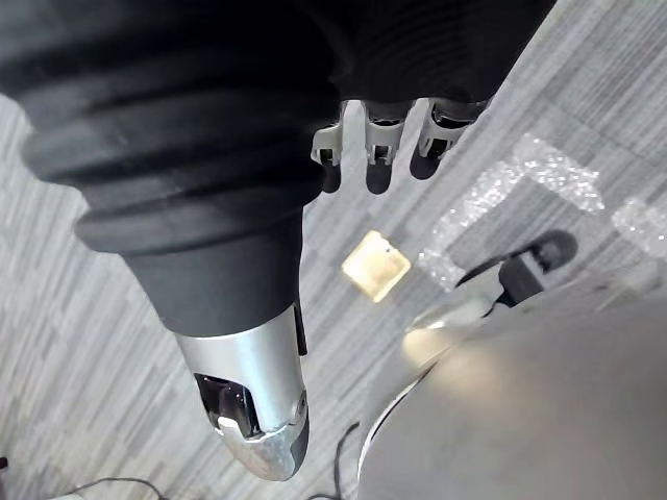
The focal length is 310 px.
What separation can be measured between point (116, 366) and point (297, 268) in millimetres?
1295

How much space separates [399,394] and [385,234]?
49.6cm

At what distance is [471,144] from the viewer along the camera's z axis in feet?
1.93

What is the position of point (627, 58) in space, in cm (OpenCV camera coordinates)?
(48.6, -32.4, 49.4)

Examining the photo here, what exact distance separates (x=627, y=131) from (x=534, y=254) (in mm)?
235

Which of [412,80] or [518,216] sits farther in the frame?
[518,216]

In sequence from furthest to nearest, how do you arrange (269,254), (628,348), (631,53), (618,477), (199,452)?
1. (199,452)
2. (631,53)
3. (628,348)
4. (618,477)
5. (269,254)

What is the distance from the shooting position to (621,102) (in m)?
0.50

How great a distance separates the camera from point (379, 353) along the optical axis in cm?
65.8

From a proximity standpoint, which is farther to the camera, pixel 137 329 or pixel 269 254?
pixel 137 329

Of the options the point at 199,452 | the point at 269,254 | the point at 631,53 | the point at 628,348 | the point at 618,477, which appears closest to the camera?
the point at 269,254

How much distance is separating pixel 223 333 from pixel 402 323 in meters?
0.60

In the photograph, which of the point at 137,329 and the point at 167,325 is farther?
the point at 137,329

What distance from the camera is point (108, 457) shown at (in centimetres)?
111.7

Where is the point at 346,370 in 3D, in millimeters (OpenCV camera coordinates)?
(47, 240, 693)

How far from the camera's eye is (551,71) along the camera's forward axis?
534mm

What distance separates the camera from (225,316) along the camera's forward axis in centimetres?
6.7

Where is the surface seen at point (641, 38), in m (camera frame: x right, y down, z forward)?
(0.505, -0.356, 0.485)

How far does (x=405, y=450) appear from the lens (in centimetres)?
14.9

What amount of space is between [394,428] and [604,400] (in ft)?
0.30

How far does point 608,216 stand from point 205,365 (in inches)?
25.99

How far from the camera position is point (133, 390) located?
104.3 centimetres

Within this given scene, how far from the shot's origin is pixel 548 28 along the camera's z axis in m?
0.53
